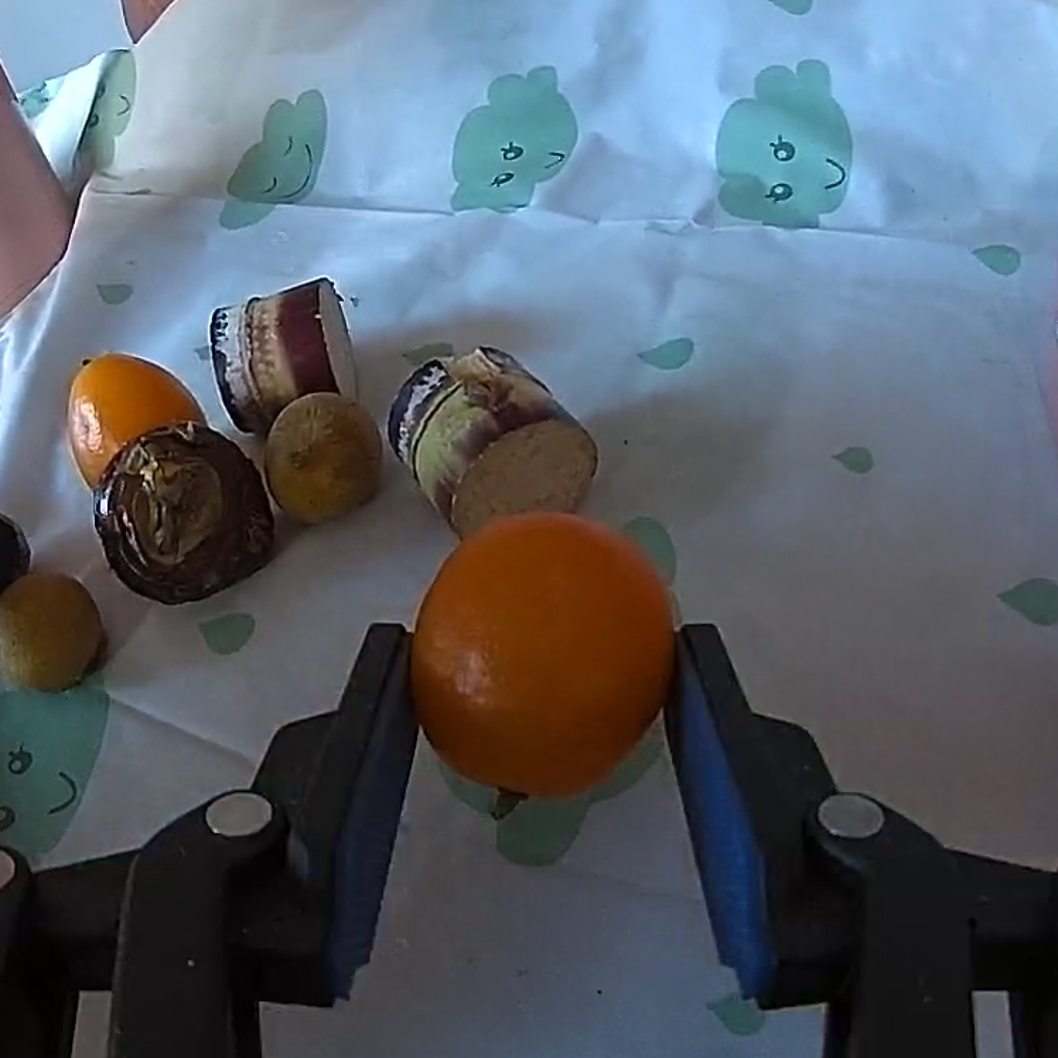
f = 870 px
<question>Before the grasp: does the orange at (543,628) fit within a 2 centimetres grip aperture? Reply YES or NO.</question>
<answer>NO.</answer>
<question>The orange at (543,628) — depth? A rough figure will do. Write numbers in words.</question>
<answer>Ten centimetres.</answer>
